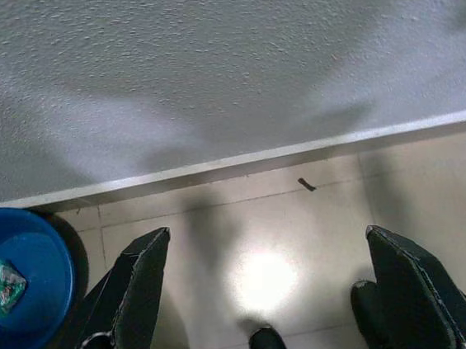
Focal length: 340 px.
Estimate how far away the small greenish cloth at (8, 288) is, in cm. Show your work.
True size ≈ 9.5 cm
Edges: (2, 313), (14, 267)
Apparent size = √((14 − 2)² + (313 − 267)²) = 48 px
Depth = focal length × true size ÷ apparent size = 340 × 9.5 ÷ 48 = 67.3 cm
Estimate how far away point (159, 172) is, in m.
0.632
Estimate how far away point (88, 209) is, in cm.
75.0
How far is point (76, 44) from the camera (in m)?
0.252
